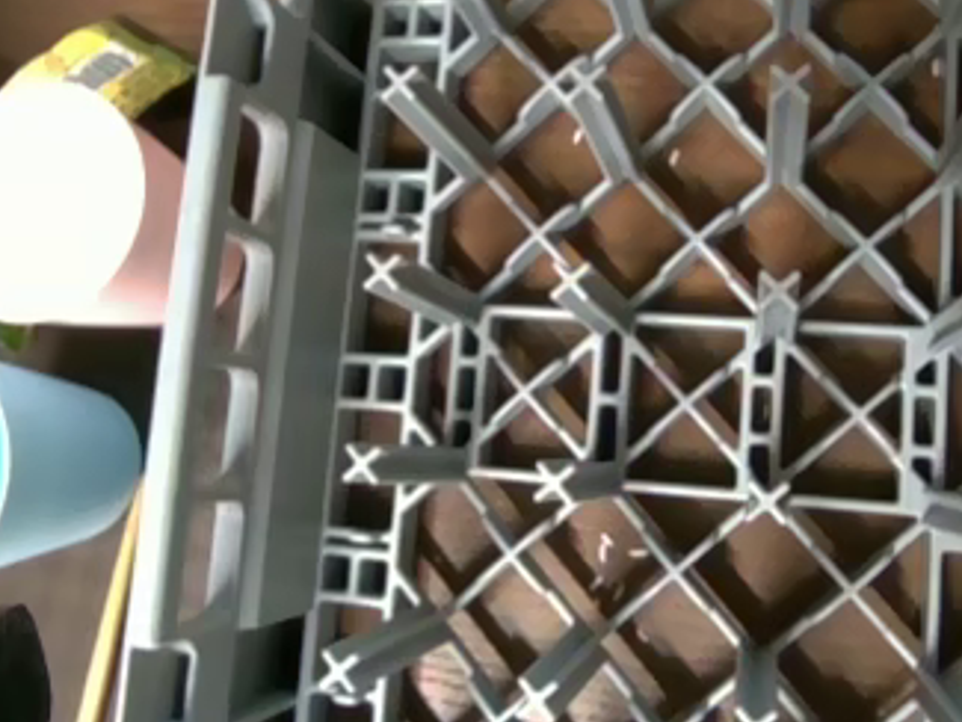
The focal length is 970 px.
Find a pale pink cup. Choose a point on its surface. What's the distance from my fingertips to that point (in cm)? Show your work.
Where the fingertips would meet: pixel (548, 685), depth ≈ 9.5 cm
Pale pink cup: pixel (57, 184), depth ≈ 29.6 cm
Ahead = object depth - fingertip depth = 29.6 - 9.5 = 20.1 cm
Right of the fingertips ≈ -15.2 cm
Down from the fingertips ≈ -8.0 cm
Distance = √(ahead² + right² + down²) = √(20.1² + (-15.2)² + (-8.0)²) = 26.4 cm
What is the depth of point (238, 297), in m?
0.308
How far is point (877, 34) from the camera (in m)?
0.324
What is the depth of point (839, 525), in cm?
30.6
